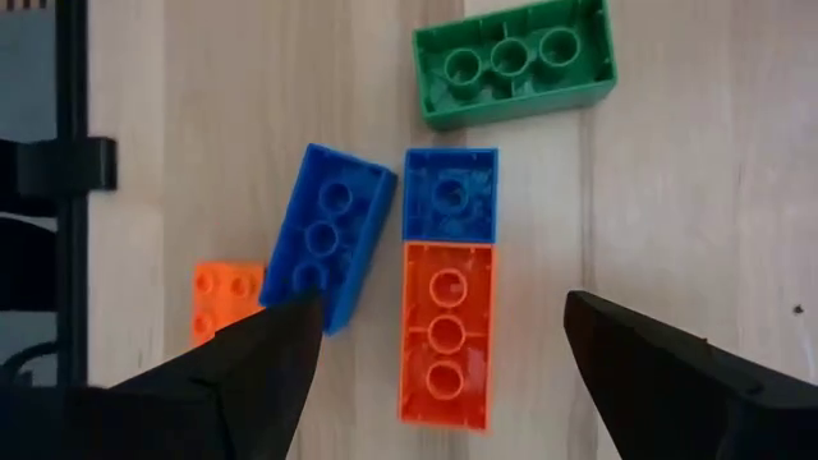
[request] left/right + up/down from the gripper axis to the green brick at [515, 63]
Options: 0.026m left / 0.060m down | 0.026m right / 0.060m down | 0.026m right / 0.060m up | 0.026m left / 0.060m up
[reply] 0.026m right / 0.060m up
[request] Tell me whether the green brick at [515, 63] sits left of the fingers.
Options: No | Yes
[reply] No
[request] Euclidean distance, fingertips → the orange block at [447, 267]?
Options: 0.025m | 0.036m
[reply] 0.036m
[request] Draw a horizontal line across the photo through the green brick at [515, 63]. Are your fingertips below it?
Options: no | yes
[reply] yes
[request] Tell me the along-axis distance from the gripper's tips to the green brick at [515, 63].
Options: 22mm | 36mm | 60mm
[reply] 60mm
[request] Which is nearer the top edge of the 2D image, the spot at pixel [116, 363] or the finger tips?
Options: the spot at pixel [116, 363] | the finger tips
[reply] the finger tips
